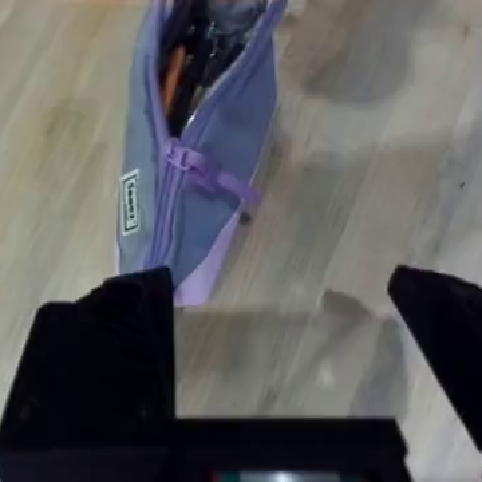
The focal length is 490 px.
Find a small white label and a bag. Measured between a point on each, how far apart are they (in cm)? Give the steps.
Small white label: pixel (129, 180), depth ≈ 30.6 cm
Bag: pixel (189, 194), depth ≈ 28.1 cm
Gap in the image plane ≈ 3.9 cm
Depth gap = 30.6 − 28.1 = 2.5 cm
Straight-line distance = √(gap in the image plane² + depth gap²) = √(3.9² + 2.5²) = 4.6 cm
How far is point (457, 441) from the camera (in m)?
0.315
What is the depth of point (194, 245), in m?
0.307
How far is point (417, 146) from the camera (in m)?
0.356
